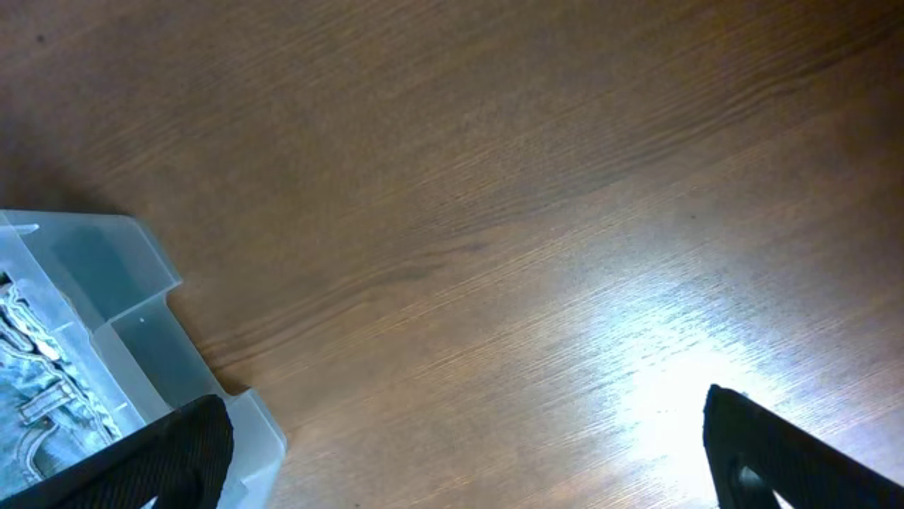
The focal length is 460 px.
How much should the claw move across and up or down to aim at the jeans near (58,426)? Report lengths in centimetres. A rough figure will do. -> 24 centimetres to the left; 14 centimetres down
